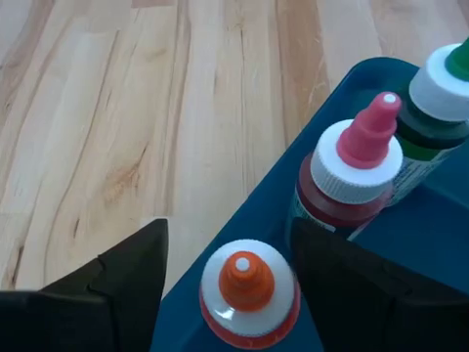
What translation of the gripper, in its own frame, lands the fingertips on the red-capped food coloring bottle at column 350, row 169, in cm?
3.7 right, 2.4 up, 0.1 back
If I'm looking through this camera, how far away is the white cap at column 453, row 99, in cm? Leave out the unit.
11.4
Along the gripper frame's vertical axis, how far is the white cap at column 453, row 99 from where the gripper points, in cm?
4.4 up
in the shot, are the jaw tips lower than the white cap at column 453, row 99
yes
